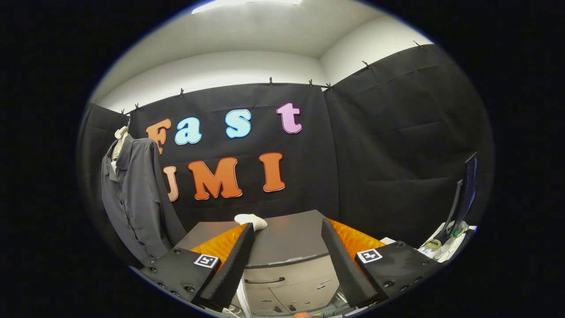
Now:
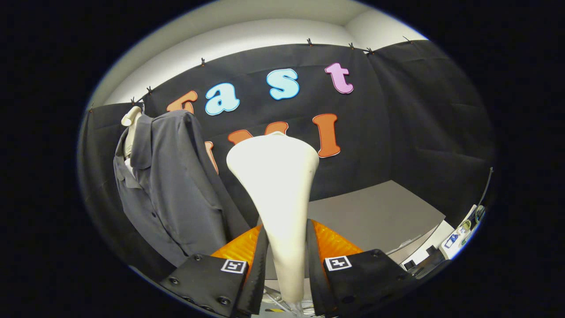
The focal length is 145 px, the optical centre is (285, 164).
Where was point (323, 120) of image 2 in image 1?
[269, 158]
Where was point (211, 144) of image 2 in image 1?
[175, 169]
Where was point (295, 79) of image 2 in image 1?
[248, 120]
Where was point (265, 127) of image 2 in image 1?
[218, 161]
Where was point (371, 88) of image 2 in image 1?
[320, 126]
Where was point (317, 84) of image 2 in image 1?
[267, 124]
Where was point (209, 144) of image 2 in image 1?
[172, 168]
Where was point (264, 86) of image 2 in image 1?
[223, 124]
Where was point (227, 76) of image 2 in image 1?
[196, 111]
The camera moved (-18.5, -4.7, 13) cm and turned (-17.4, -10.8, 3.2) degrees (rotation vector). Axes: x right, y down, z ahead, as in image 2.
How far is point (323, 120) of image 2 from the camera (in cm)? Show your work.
In image 1: (269, 158)
Lens distortion: too large to triangulate
Estimated depth ≈ 89.0 cm
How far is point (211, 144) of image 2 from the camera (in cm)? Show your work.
In image 1: (175, 169)
Lens distortion: too large to triangulate
Estimated depth ≈ 84.9 cm
